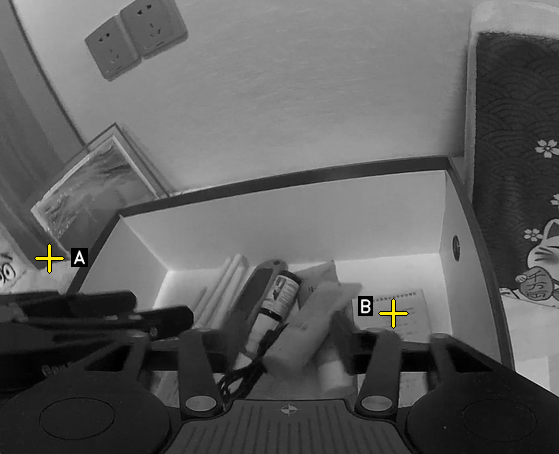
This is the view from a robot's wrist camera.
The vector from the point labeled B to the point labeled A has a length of 49 cm.
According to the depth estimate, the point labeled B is 21 cm from the camera.
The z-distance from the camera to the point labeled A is 38 cm.
